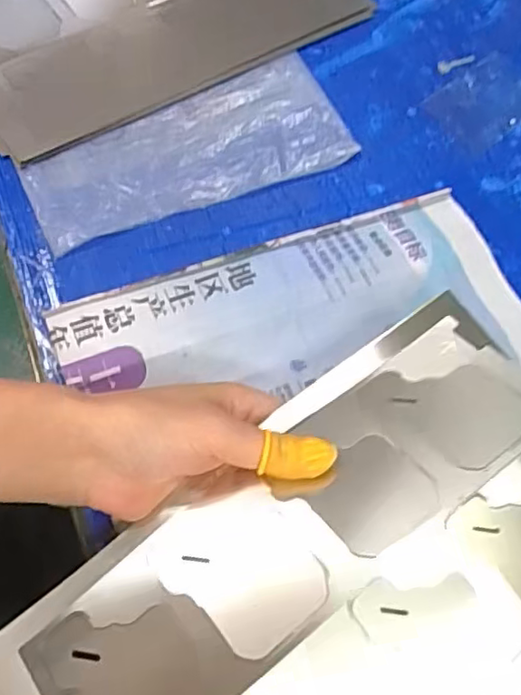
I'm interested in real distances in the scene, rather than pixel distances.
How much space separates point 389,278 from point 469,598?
18.1 cm

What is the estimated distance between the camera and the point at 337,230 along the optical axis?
0.396 metres

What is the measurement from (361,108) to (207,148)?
12.1 cm

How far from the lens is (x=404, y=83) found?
459 mm

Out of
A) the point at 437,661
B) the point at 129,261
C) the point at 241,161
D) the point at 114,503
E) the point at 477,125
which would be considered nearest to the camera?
the point at 114,503

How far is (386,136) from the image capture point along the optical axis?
0.438 m

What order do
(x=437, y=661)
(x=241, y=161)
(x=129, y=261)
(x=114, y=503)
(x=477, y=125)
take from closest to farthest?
1. (x=114, y=503)
2. (x=437, y=661)
3. (x=129, y=261)
4. (x=241, y=161)
5. (x=477, y=125)

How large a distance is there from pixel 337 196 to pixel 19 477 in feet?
0.872

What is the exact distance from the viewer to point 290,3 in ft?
1.570

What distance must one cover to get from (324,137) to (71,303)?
0.209 meters

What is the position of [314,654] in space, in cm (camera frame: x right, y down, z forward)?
(2.5, 15.0, 30.7)

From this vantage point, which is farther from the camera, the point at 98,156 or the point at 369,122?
the point at 369,122

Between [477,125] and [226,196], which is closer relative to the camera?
[226,196]

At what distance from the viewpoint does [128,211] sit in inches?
15.01

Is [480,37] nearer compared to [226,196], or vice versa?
[226,196]

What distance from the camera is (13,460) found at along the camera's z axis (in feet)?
0.899

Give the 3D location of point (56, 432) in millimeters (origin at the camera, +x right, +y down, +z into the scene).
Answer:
(-90, 37, 263)

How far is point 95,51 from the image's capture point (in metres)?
0.466

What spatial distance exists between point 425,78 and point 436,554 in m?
0.340

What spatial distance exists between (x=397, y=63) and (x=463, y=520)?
33.4cm

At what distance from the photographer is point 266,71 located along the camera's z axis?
1.447 ft

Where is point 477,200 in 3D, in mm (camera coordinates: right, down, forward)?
(144, -99, 427)

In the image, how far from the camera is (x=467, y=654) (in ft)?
1.012
